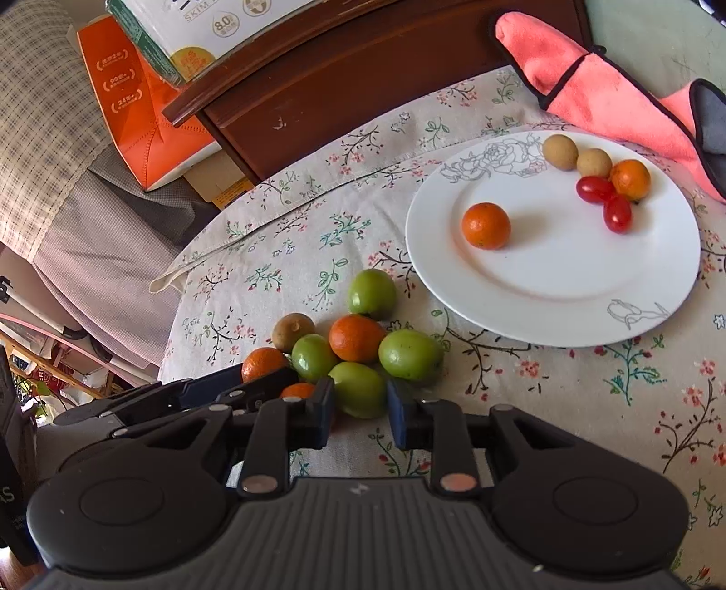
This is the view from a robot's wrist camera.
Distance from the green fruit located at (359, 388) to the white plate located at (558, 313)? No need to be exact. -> 10 cm
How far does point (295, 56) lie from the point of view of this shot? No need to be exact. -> Around 26 cm.
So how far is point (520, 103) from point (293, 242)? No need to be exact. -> Somewhere around 27 cm.
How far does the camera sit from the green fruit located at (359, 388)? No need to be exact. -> Estimated at 14 cm.
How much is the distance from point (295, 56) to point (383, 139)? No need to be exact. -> My estimate is 12 cm.
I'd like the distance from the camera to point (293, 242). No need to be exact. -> About 31 cm from the camera.
